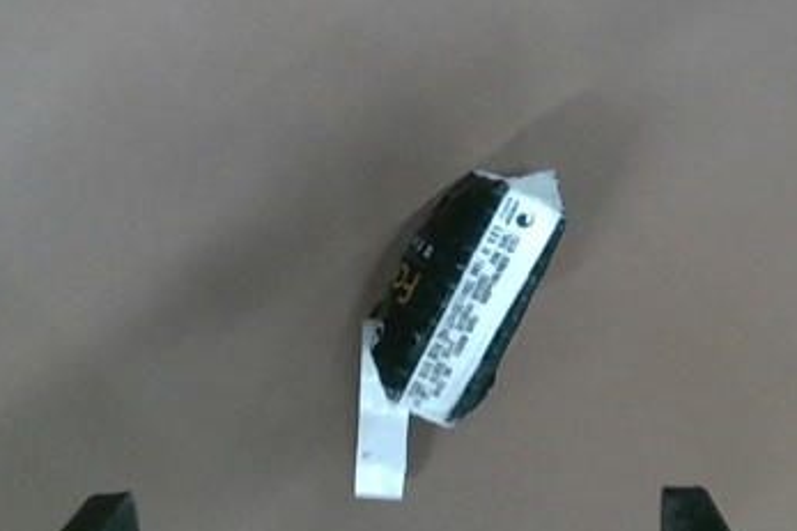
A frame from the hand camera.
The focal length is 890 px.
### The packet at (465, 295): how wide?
About 4.7 centimetres

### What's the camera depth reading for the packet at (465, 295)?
About 27.4 centimetres

